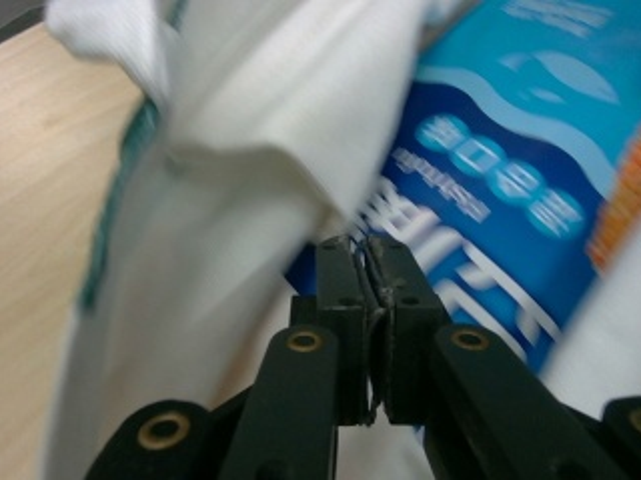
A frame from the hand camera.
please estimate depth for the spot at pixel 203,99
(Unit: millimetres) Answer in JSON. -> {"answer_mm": 113}
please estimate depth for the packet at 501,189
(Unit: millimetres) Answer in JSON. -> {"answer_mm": 144}
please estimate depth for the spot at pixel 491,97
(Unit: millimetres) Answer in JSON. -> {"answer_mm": 159}
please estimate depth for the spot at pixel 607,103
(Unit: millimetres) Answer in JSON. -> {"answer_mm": 150}
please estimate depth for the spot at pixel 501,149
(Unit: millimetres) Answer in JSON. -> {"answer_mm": 149}
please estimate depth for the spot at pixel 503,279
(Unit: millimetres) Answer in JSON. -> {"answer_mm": 136}
